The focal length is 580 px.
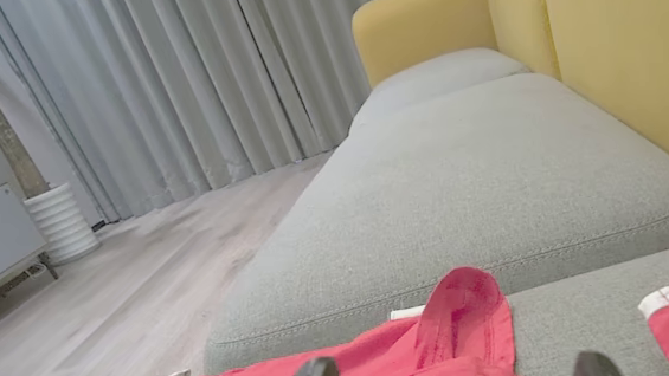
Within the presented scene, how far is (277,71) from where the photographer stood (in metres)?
3.724

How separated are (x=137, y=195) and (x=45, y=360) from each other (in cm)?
219.3

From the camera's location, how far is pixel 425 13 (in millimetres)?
2717

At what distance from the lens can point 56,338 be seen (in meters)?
2.090

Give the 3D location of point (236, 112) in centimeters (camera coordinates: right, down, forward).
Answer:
(-55.8, -42.0, 381.8)

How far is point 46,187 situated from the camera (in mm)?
3416

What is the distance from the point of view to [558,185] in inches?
22.87

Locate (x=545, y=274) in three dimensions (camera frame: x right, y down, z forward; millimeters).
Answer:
(187, 73, 500)

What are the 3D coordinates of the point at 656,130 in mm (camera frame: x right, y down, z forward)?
(435, -86, 768)

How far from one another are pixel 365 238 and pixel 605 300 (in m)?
0.347

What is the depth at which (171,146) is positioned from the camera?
393.0cm

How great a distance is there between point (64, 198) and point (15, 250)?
54.7cm

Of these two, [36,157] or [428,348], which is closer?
[428,348]

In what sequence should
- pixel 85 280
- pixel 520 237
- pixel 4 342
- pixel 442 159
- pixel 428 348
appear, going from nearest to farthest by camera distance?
pixel 428 348 → pixel 520 237 → pixel 442 159 → pixel 4 342 → pixel 85 280

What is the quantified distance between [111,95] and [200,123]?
520 millimetres

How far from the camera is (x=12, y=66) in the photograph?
3939mm

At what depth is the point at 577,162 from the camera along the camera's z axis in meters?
0.625

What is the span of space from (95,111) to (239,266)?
225.2cm

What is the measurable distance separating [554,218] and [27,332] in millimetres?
2261

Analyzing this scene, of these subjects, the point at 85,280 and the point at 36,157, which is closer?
the point at 85,280

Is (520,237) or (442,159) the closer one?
(520,237)

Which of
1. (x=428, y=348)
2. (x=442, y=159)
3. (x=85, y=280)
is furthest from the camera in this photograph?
(x=85, y=280)

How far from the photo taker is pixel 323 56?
12.013ft
